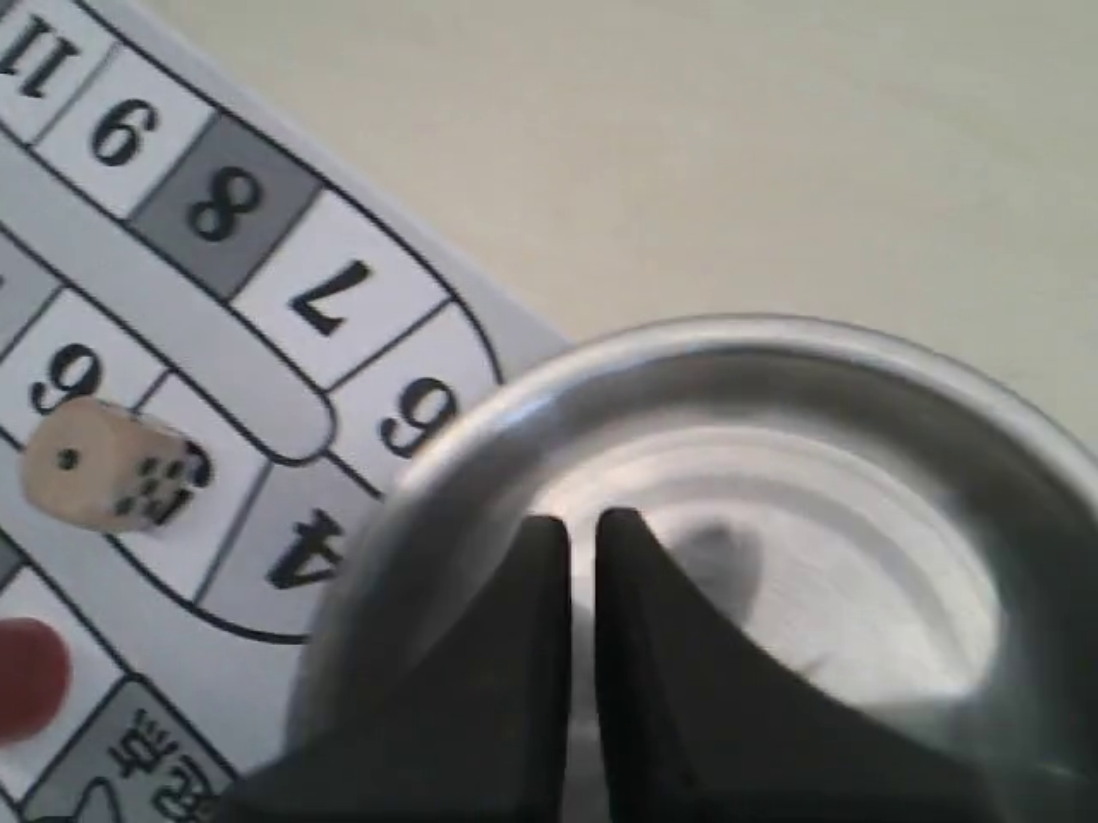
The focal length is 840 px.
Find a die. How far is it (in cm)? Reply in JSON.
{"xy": [105, 467], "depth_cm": 21.3}
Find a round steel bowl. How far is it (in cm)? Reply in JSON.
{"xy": [886, 515], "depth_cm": 20.7}
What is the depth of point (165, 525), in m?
0.240
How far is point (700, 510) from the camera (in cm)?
21.5
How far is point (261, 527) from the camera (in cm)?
23.5
